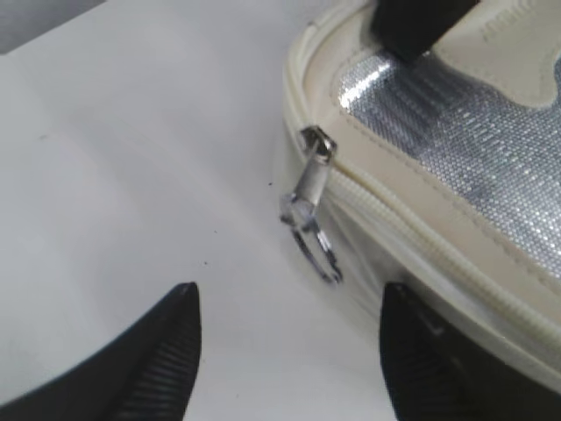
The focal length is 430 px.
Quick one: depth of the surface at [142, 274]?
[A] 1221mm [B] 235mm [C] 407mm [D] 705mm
[B] 235mm
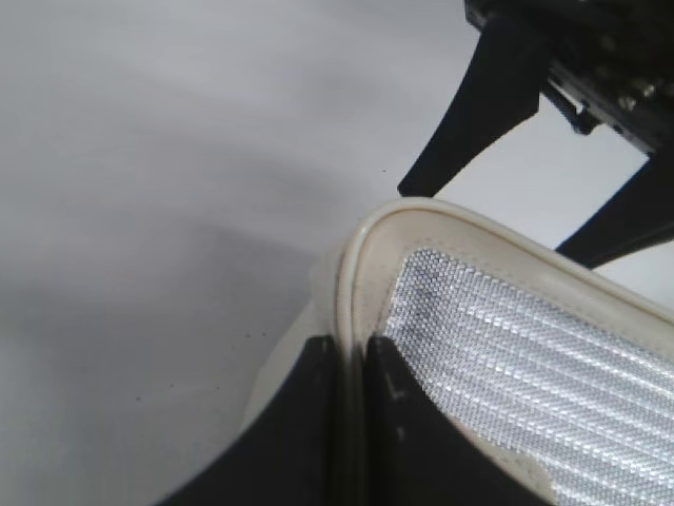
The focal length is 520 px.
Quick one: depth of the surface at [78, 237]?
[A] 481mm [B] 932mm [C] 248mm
[C] 248mm
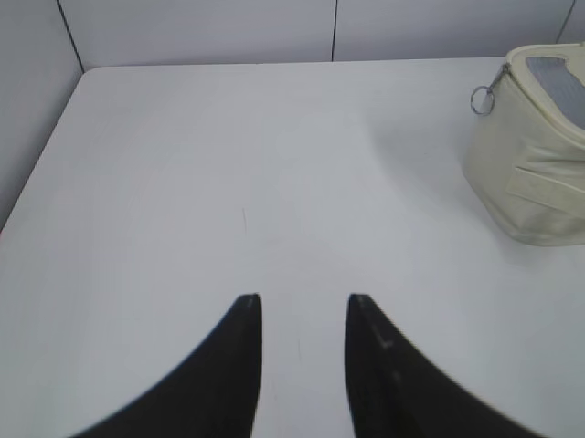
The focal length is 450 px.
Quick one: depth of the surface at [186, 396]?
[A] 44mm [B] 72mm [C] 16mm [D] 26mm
[B] 72mm
